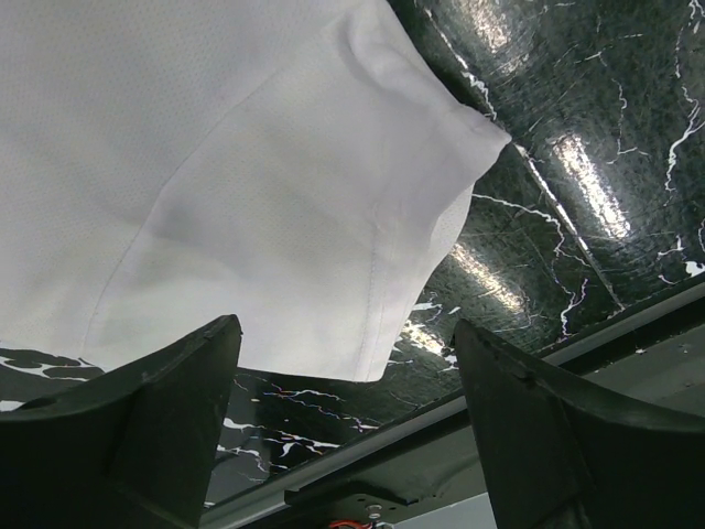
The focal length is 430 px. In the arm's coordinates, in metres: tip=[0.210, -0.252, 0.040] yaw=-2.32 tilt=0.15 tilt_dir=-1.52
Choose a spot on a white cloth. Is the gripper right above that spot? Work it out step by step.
White cloth: pixel (266, 162)
Going straight down, the gripper lands at: (341, 268)
Offset right in the picture ≈ -0.023 m
Offset up in the picture ≈ 0.048 m
Picture right, in the arm's axes = (cos(yaw), sin(yaw)) = (cos(-2.32), sin(-2.32)) = (-0.681, -0.732)
Picture up, in the arm's axes = (-sin(yaw), cos(yaw)) = (0.732, -0.681)
Move = offset right * picture right + offset up * picture up = -0.023 * (-0.681, -0.732) + 0.048 * (0.732, -0.681) = (0.051, -0.016) m
Goal = tip + move = (0.210, -0.252) + (0.051, -0.016) = (0.261, -0.268) m
Distance to move = sqrt(0.051^2 + (-0.016)^2) = 0.053 m
Lined up (within 0.02 m)? 0.053 >= 0.02, so no
